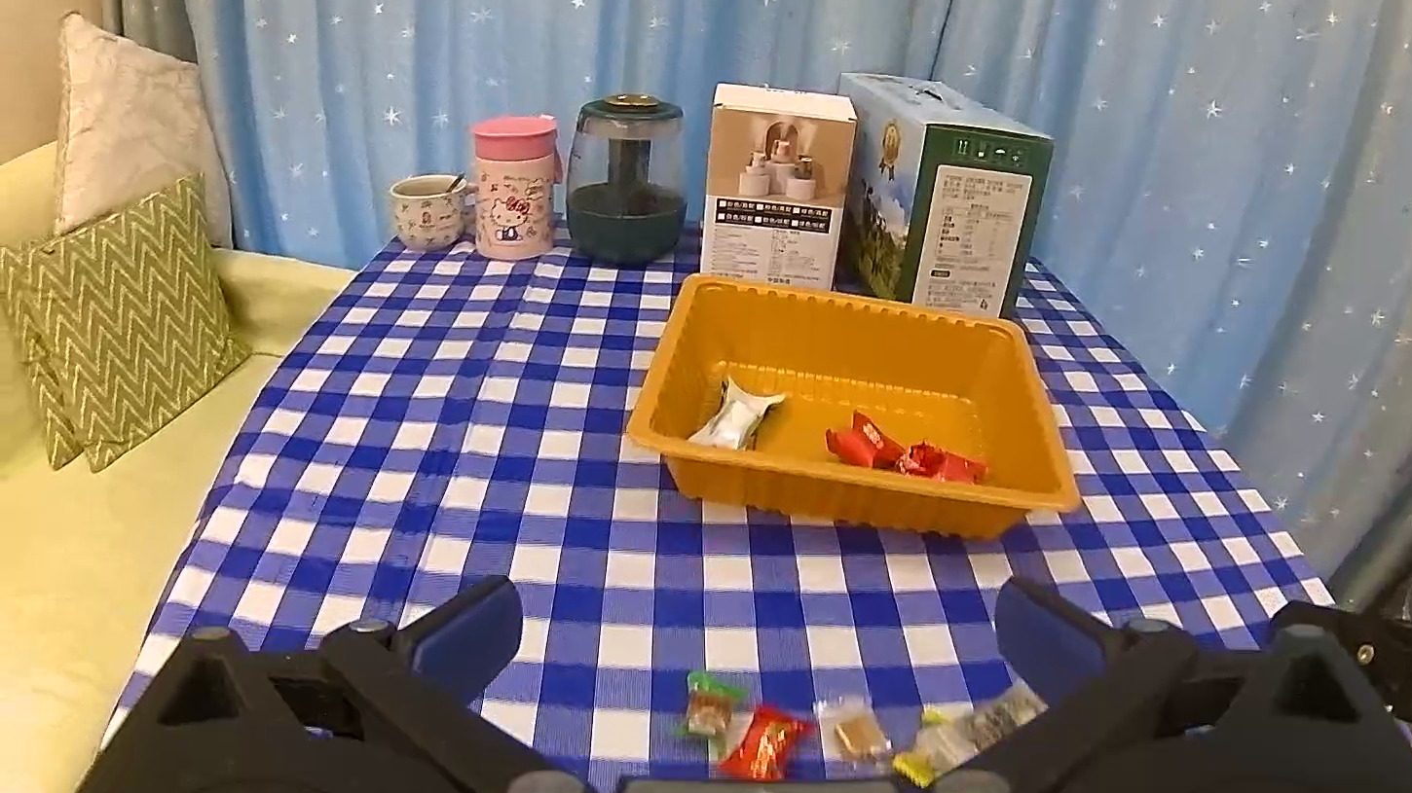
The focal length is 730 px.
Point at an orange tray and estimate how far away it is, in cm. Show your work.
Location: (1032, 413)
Edge pixels: (645, 379), (1062, 444)
Size in pixels = sqrt((1062 - 645)^2 + (444 - 379)^2) = 422 px
True size: about 27.5 cm
Distance = focal length * true size / size in pixels = 730 * 27.5 / 422 = 47.6 cm
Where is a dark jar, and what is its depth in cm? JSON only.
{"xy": [626, 178], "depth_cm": 69.6}
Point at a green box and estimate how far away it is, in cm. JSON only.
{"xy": [948, 212], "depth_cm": 60.3}
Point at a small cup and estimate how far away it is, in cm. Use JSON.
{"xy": [427, 212], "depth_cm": 69.4}
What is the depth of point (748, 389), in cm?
56.4
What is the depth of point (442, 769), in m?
0.062
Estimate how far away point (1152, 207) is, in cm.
88.4
